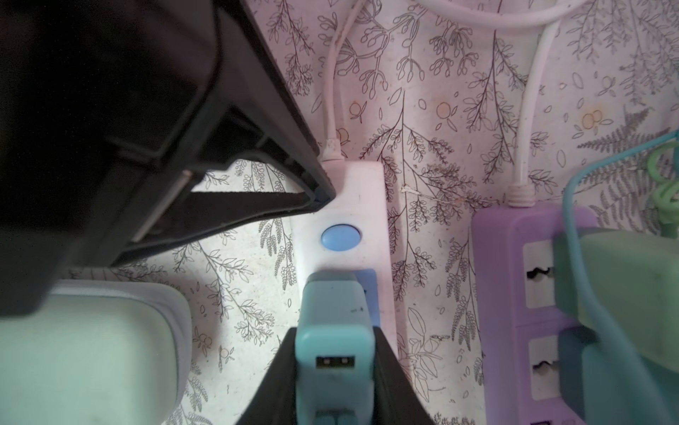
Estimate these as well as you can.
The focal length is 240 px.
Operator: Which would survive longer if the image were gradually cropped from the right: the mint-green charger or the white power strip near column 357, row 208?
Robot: The mint-green charger.
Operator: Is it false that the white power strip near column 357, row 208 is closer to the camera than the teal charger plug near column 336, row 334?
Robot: Yes.
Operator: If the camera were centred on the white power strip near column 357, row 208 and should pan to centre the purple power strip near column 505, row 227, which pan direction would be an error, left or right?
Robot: Left.
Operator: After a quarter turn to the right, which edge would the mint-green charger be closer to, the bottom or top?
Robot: Top.
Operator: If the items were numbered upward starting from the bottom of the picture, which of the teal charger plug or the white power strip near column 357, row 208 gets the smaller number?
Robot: The teal charger plug.
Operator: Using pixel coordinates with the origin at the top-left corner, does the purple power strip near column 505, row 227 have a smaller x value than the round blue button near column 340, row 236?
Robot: No.
